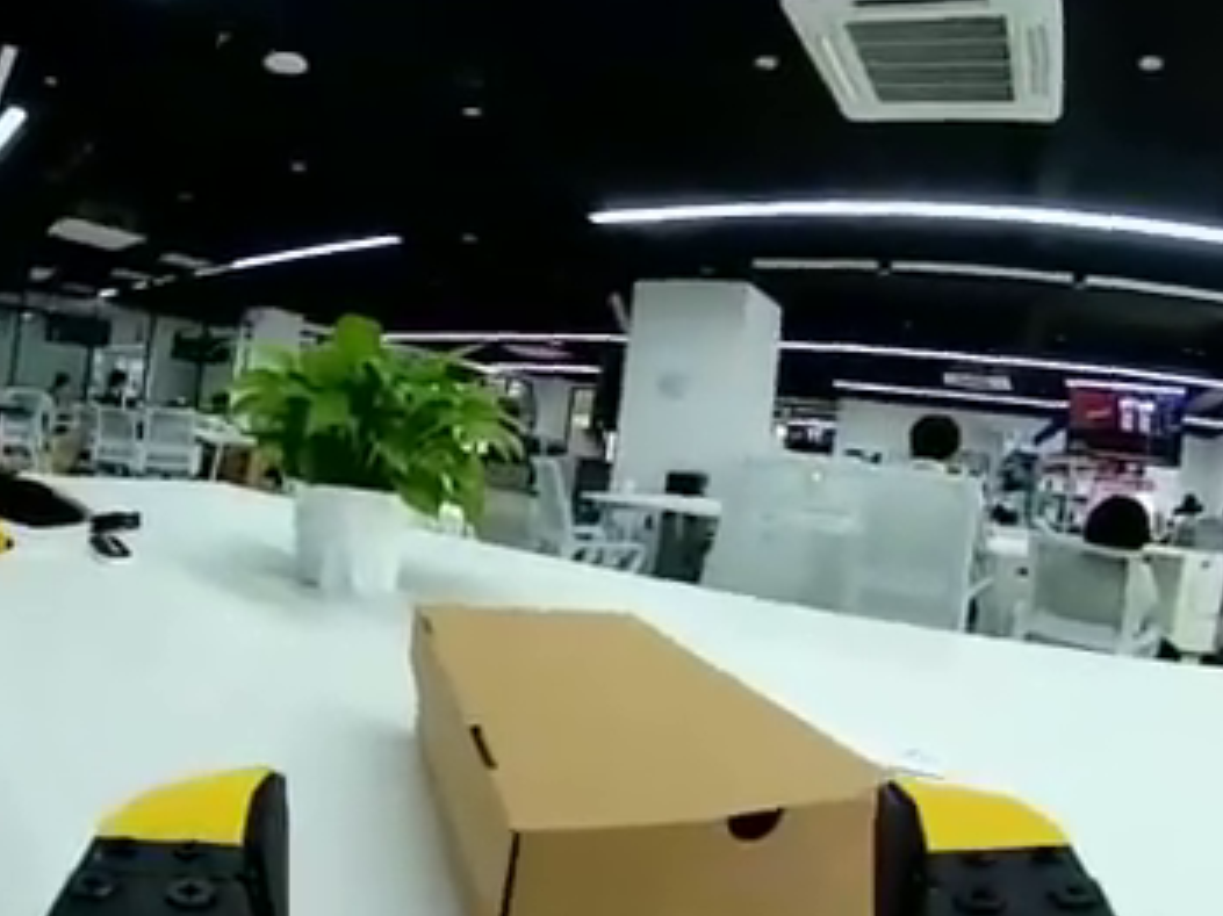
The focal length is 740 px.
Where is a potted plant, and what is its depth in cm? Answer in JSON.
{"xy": [378, 426], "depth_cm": 82.7}
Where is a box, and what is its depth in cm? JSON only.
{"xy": [656, 834], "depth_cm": 20.5}
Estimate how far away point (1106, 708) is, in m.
0.575
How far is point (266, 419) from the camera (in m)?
0.856
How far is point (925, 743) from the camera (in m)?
0.509
